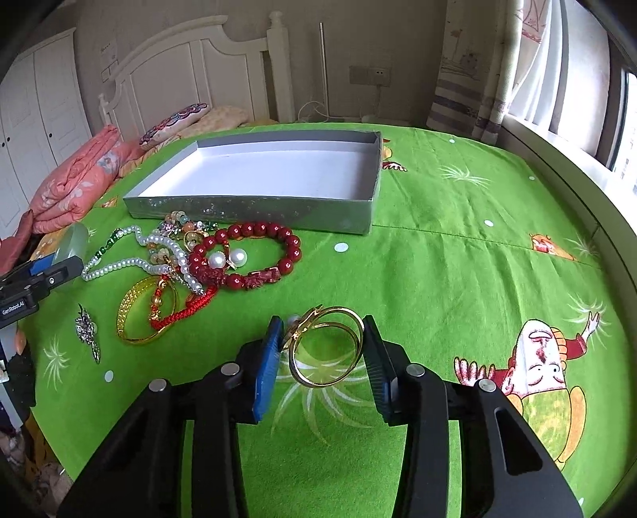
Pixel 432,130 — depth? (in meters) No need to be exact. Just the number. 0.67
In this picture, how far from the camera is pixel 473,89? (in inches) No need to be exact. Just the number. 19
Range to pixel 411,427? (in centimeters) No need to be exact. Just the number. 5
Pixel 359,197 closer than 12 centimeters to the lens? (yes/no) No
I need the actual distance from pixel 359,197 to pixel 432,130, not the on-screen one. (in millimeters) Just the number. 676
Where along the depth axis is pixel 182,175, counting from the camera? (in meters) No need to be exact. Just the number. 0.30
